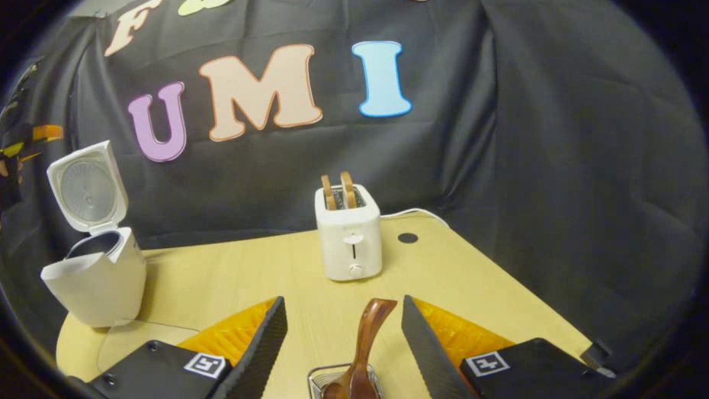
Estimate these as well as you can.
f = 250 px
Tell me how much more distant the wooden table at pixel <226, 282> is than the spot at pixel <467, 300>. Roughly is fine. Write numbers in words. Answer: Nine centimetres
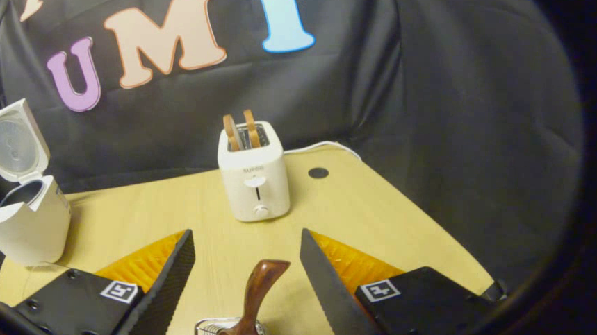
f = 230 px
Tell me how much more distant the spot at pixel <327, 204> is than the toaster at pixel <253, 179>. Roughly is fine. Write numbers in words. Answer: Nine centimetres
